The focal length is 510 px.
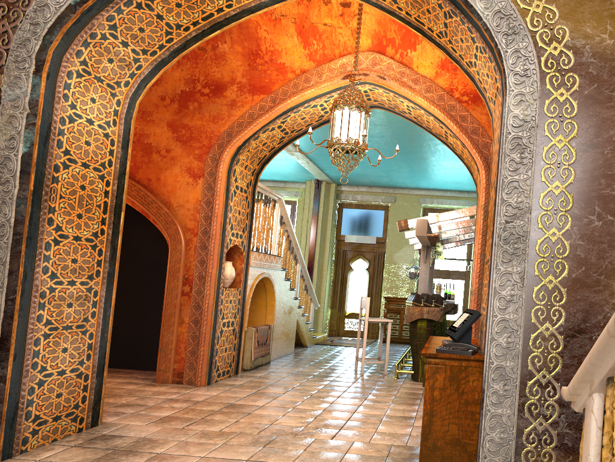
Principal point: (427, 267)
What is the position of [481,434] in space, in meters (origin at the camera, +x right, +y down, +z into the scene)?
(0.38, 1.19, 3.68)

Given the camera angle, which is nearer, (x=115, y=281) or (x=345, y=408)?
(x=115, y=281)

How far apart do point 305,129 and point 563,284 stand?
580 centimetres

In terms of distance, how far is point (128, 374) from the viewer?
7.51 meters

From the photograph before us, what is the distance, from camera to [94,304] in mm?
4750

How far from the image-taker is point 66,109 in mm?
4236

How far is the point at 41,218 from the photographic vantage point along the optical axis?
4065 mm

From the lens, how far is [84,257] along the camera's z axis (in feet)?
15.0

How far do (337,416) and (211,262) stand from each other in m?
2.90

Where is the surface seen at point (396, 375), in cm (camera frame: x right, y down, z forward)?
(-55, 180, 859)

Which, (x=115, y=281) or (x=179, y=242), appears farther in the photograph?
(x=179, y=242)

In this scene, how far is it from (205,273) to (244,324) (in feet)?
4.74

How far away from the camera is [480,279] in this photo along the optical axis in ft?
22.5

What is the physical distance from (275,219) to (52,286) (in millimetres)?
5450

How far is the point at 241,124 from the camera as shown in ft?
23.5

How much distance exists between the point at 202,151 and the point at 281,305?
12.0ft

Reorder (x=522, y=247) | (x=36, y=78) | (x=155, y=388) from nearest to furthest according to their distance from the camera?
(x=522, y=247) < (x=36, y=78) < (x=155, y=388)

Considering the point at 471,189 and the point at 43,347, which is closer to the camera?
the point at 43,347

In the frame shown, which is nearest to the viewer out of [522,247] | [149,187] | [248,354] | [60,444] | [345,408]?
[522,247]

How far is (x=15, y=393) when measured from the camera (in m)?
3.95

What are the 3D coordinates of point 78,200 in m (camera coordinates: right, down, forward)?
(-3.08, -0.58, 4.46)

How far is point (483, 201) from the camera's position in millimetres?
6900

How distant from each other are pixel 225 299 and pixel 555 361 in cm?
544
